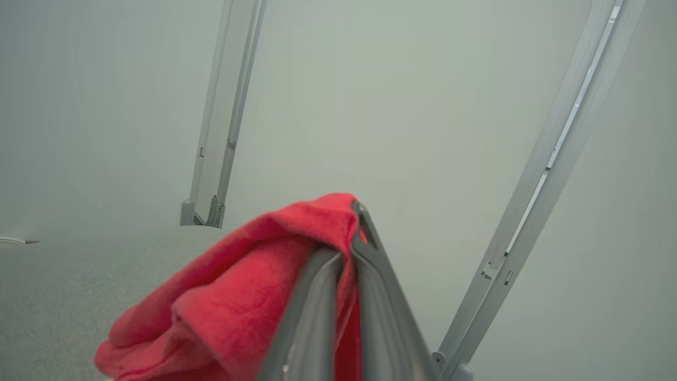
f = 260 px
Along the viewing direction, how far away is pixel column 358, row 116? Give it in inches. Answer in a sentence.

Pixel column 358, row 116 sits 29.4 in from the camera.

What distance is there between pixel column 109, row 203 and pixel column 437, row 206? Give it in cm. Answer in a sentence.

Pixel column 109, row 203 and pixel column 437, row 206 are 100.3 cm apart.

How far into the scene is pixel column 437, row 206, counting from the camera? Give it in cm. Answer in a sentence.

The z-distance from the camera to pixel column 437, row 206 is 63.3 cm.

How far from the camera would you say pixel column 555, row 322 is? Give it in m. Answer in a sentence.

The distance between the lens and pixel column 555, row 322 is 0.513 m.

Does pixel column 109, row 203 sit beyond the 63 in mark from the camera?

no

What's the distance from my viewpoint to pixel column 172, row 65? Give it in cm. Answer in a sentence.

From the lens, pixel column 172, row 65 is about 80.8 cm away.

